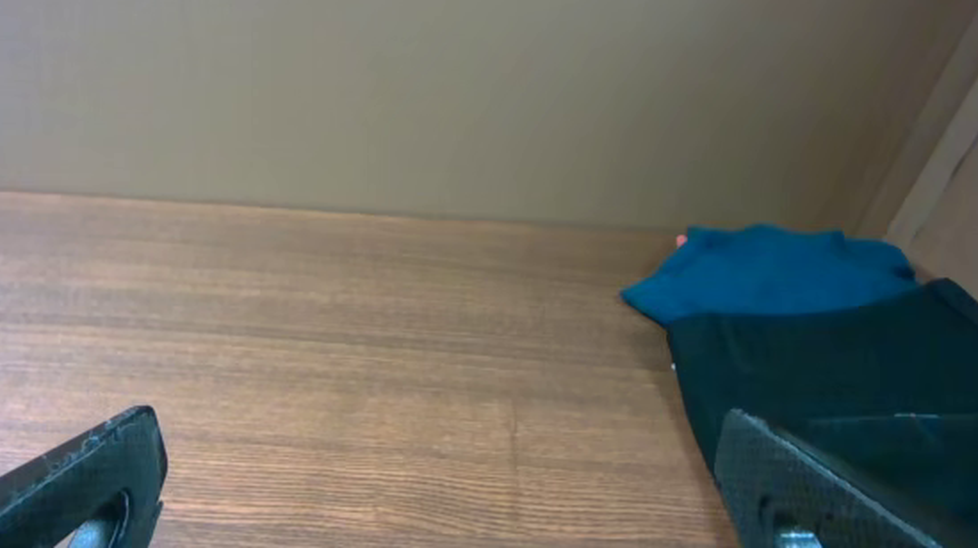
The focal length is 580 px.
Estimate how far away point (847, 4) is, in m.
0.524
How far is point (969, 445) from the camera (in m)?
0.321
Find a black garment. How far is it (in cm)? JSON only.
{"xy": [889, 378], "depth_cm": 38.0}
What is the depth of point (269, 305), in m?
0.457
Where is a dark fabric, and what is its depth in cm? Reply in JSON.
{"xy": [763, 269], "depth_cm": 46.5}
